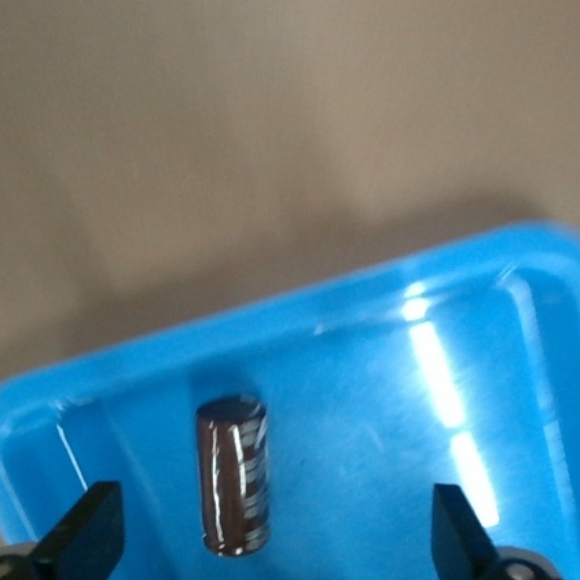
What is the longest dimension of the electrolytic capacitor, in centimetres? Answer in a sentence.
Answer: Lengthwise, the electrolytic capacitor comes in at around 6.8 cm.
